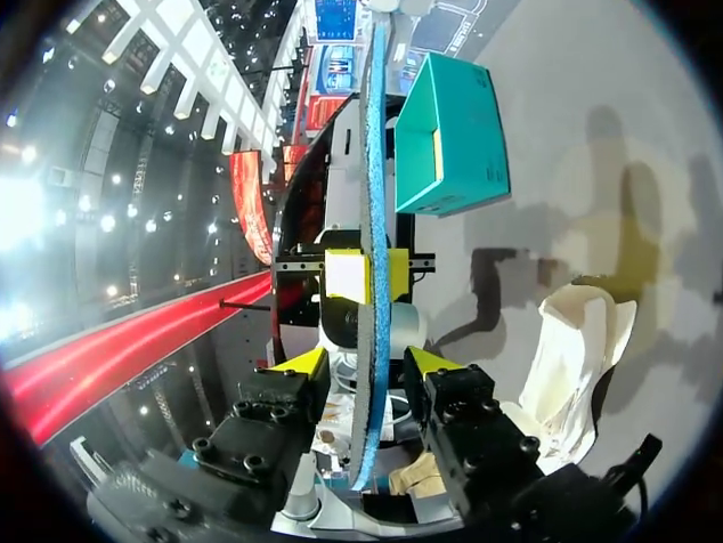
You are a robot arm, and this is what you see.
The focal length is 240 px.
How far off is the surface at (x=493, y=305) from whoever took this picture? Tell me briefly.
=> Roughly 17 inches from the viewpoint.
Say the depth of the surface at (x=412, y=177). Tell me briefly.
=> Approximately 28 inches.
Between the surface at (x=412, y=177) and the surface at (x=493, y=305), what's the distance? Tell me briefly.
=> Roughly 18 inches in a straight line.
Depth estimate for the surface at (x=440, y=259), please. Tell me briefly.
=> Close to 28 inches.
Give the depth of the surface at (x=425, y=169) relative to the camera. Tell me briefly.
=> About 28 inches.
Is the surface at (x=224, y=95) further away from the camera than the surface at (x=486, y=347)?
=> Yep.
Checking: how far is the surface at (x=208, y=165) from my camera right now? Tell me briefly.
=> Roughly 203 inches from the viewpoint.
